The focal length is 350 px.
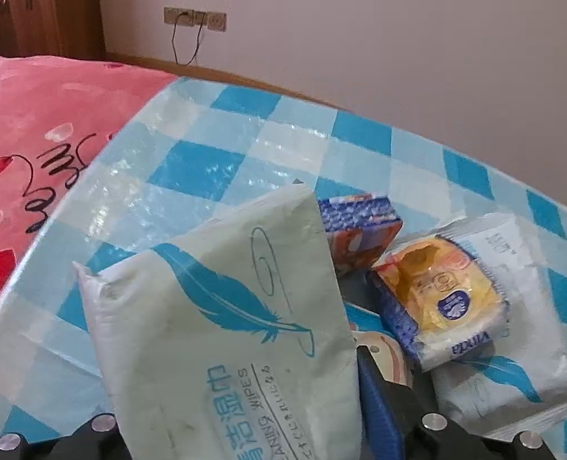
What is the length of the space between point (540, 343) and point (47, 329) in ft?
0.862

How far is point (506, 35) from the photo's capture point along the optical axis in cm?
85.7

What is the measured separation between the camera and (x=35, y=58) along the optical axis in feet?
2.027

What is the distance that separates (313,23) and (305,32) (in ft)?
0.168

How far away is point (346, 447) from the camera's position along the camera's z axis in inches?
3.34

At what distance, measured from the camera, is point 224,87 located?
1.060 feet

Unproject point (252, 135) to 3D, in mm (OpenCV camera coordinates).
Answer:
(-25, -78, 275)

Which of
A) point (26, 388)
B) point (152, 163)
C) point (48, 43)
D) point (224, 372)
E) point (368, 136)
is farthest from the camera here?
point (48, 43)

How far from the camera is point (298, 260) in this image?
0.104 m

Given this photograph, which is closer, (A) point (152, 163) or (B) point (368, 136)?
(A) point (152, 163)

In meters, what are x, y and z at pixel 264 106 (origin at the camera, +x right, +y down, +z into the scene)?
(-0.016, -0.117, 0.309)

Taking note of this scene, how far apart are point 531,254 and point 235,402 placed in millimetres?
193

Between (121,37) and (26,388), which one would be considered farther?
(121,37)

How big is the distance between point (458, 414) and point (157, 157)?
0.835ft

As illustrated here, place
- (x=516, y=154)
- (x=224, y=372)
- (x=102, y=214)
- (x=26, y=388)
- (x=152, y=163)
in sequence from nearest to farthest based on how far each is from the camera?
(x=224, y=372) → (x=26, y=388) → (x=102, y=214) → (x=152, y=163) → (x=516, y=154)

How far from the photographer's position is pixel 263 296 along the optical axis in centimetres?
9.5

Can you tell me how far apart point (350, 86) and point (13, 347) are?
4.542ft

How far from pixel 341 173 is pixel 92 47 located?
1.931 meters

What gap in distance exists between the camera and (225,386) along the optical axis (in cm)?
8.1

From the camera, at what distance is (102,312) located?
0.075m

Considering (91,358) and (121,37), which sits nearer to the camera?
(91,358)

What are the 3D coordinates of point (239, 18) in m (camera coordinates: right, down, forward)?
(-0.174, -0.901, 1.252)

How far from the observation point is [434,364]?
136mm
